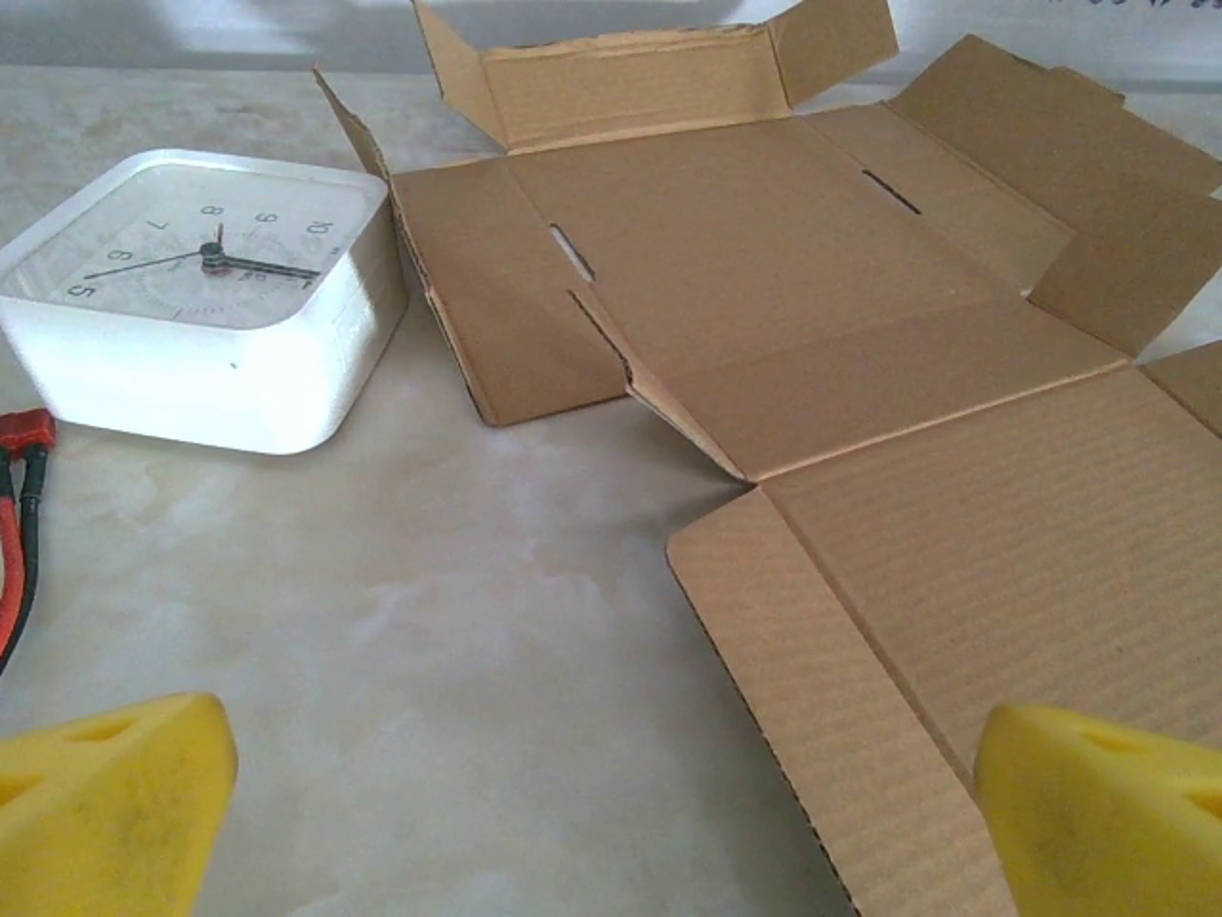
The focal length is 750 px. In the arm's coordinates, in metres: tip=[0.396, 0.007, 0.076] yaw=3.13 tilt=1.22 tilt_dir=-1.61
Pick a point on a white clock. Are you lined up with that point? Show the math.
White clock: at (210, 287)
Where the gripper would land if it went straight down: (574, 884)
Gap right in the picture ≈ -0.103 m
Gap up in the picture ≈ 0.129 m
Picture right, in the arm's axes = (cos(yaw), sin(yaw)) = (cos(3.13), sin(3.13)) = (-1.000, 0.012)
Picture up, in the arm's axes = (-sin(yaw), cos(yaw)) = (-0.012, -1.000)
Move = gap right * picture right + gap up * picture up = -0.103 * (-1.000, 0.012) + 0.129 * (-0.012, -1.000) = (0.101, -0.130) m
Goal = tip + move = (0.396, 0.007) + (0.101, -0.130) = (0.497, -0.123) m
Distance to move = sqrt(0.101^2 + (-0.130)^2) = 0.165 m
Lined up (within 0.02 m)? 0.165 >= 0.02, so no
